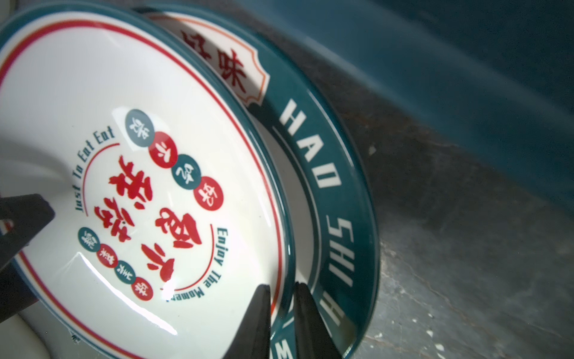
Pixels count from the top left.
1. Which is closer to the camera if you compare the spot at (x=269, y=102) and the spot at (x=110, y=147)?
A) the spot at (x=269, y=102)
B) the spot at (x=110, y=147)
A
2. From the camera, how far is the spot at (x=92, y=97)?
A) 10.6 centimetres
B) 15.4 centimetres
A
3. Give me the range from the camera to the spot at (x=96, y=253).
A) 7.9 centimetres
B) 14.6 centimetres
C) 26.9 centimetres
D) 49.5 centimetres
B
